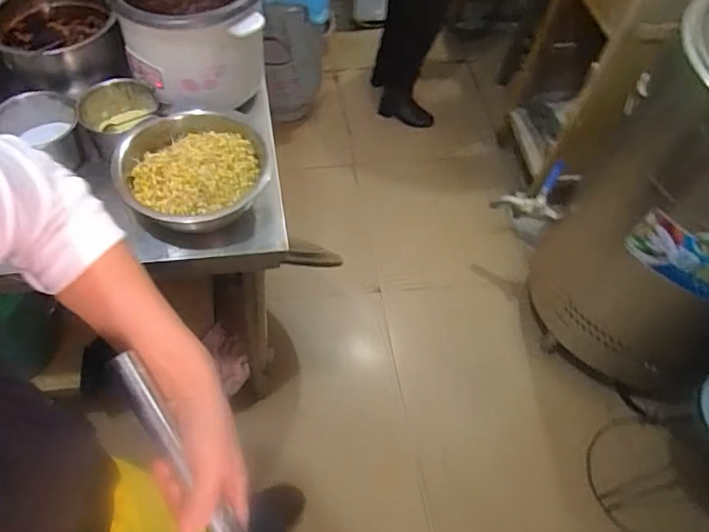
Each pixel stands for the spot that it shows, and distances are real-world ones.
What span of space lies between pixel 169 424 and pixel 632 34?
5.506ft

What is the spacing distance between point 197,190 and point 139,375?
1.769 feet

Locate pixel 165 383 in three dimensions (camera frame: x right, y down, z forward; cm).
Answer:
(-15.2, 9.4, 40.3)

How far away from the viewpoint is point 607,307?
5.210 feet

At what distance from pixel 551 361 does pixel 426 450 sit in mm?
491

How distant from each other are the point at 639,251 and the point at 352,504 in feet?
3.460

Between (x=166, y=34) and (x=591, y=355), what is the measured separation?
1.416m

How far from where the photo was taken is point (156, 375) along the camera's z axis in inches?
15.89

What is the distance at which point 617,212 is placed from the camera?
1.588 meters

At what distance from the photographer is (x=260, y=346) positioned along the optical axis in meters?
1.399

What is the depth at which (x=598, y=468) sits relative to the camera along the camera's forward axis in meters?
1.590

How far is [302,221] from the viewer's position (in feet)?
6.573

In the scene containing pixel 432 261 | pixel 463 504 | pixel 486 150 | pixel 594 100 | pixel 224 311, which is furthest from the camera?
pixel 486 150

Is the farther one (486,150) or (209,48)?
(486,150)

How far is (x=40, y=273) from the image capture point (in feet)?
1.308

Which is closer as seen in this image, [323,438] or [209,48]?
[209,48]

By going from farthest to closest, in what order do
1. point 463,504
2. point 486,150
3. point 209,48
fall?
point 486,150 > point 463,504 > point 209,48

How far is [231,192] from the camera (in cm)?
90.4

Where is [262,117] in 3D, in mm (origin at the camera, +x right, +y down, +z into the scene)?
(-192, -297, 1096)

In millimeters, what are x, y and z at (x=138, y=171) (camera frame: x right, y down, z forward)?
(-375, -161, 894)

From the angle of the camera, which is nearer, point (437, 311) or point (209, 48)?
point (209, 48)

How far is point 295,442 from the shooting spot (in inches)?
68.09

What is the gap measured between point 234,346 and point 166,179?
2.347 feet
